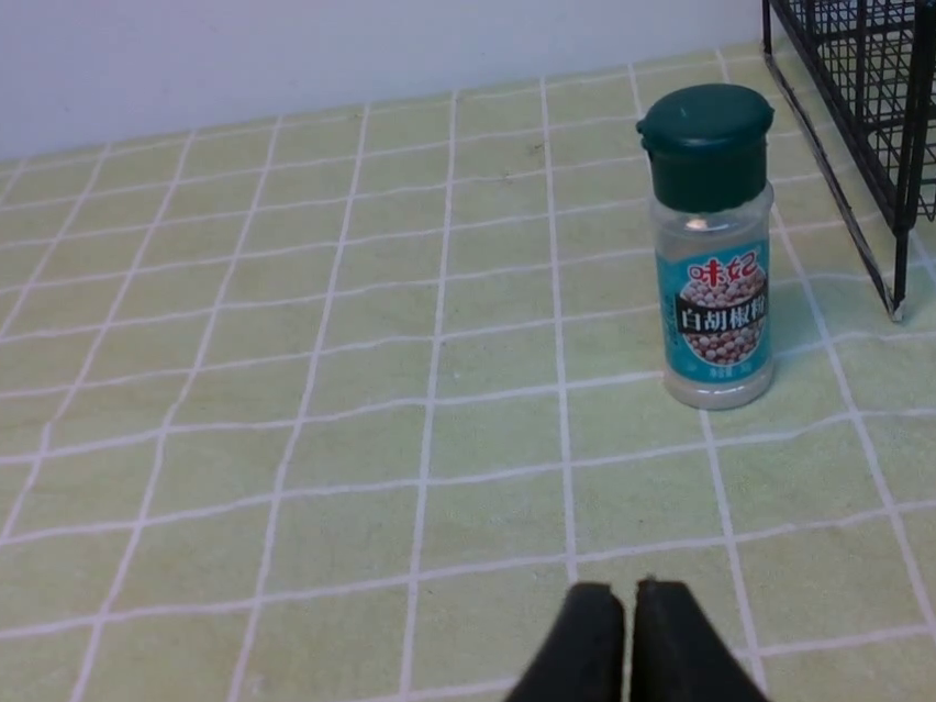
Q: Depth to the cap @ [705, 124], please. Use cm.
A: 27.9 cm
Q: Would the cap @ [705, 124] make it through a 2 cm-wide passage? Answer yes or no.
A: no
